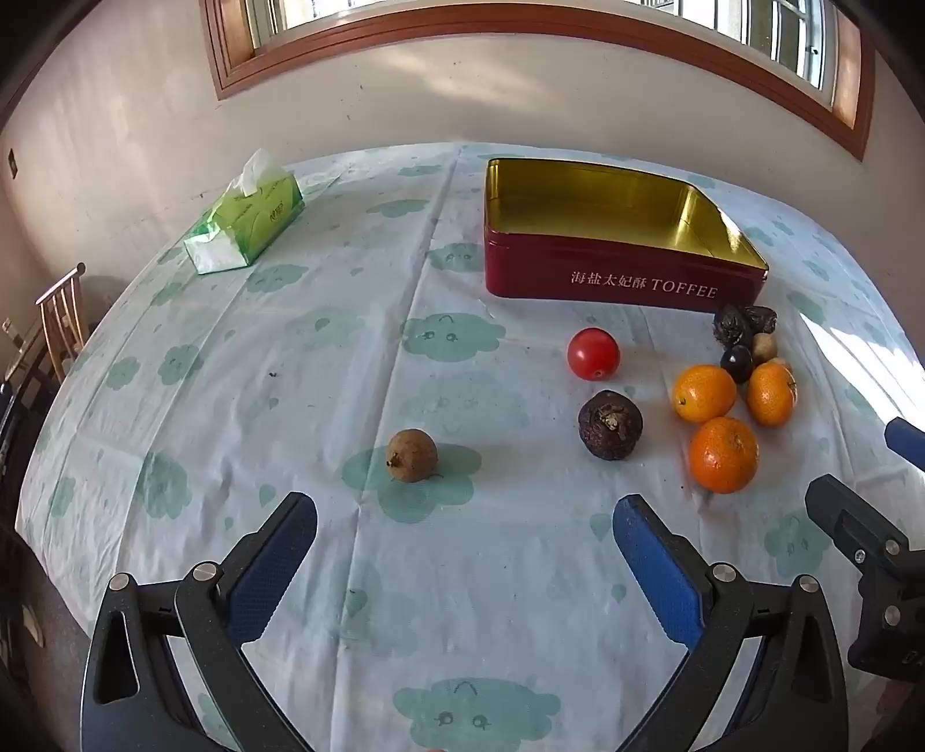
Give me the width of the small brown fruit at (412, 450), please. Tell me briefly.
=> Around 2.4 centimeters, I'd say.
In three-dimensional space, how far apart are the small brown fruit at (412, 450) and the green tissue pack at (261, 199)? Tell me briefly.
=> About 34.6 centimeters, straight-line.
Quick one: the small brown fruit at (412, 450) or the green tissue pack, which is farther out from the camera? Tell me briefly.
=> It would be the green tissue pack.
